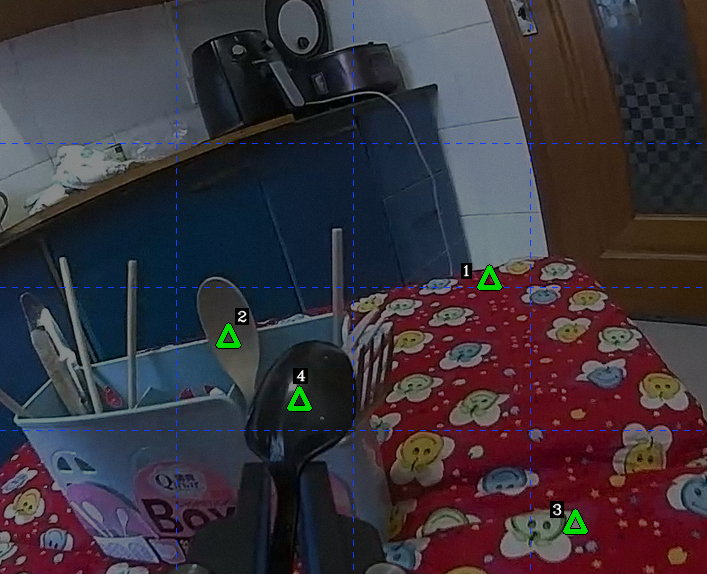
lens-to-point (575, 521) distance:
0.211 meters
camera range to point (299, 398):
0.121 meters
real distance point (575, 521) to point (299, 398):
0.171 meters
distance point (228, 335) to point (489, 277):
0.326 meters
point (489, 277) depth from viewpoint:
0.514 meters
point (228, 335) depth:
0.260 meters
